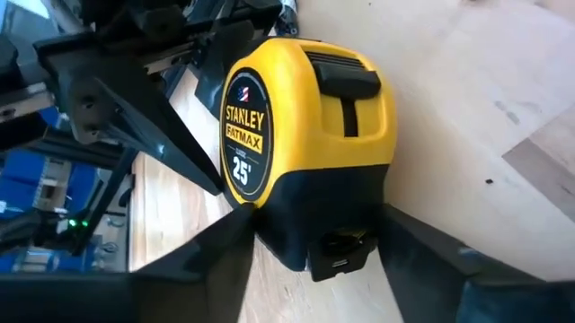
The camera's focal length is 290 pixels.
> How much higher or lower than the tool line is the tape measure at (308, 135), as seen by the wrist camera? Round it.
To line the gripper up with the tape measure in its own frame, it must move 3 cm up.
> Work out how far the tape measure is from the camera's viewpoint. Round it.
The distance between the lens and the tape measure is 8 cm.
